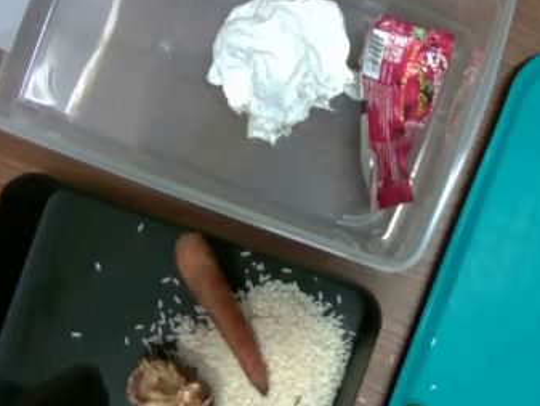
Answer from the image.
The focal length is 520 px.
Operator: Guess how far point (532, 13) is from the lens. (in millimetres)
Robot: 372 millimetres or so.
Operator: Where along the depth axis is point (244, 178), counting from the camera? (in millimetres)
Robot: Close to 395 millimetres.
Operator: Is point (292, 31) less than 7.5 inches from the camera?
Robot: Nope.
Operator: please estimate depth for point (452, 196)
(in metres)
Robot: It's roughly 0.374 metres from the lens.
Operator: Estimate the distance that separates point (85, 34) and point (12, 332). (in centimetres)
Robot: Roughly 22.6 centimetres.
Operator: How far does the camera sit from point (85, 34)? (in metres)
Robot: 0.412 metres, roughly.
